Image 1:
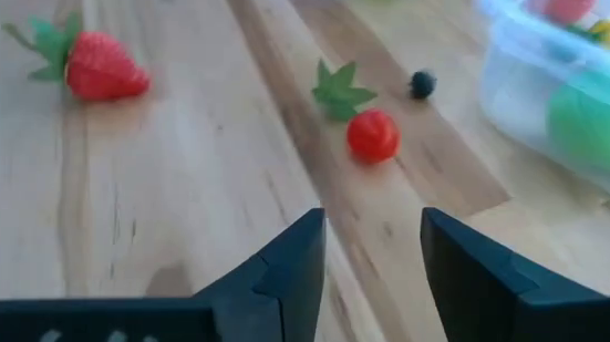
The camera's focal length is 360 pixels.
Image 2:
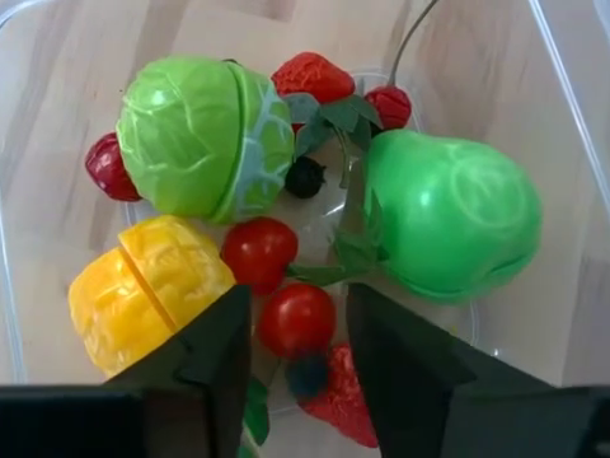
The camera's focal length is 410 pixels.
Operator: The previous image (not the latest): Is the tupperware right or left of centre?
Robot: right
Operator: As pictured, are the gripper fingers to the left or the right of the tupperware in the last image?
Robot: left
